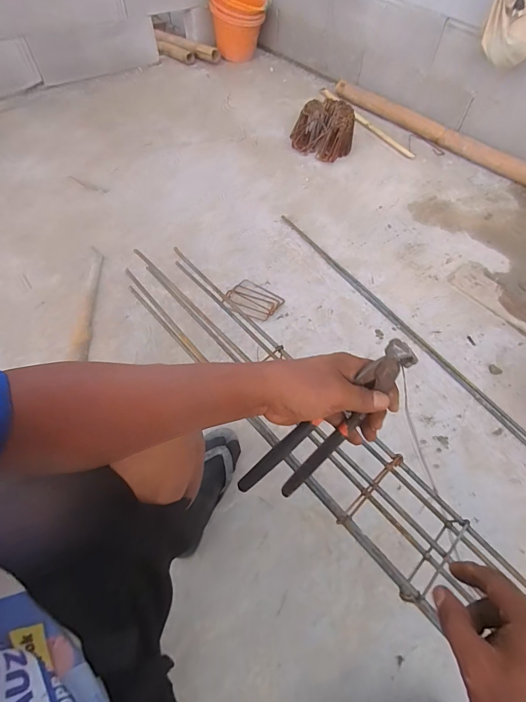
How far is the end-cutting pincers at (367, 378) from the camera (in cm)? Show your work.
Edges: (244, 492), (398, 339)
Real size ≈ 21.7 cm
Size in pixels = √((398 − 244)² + (492 − 339)²) = 217 px
Focal length ≈ 360 px
Distance = focal length × real size / size in pixels = 360 × 21.7 / 217 = 36.0 cm
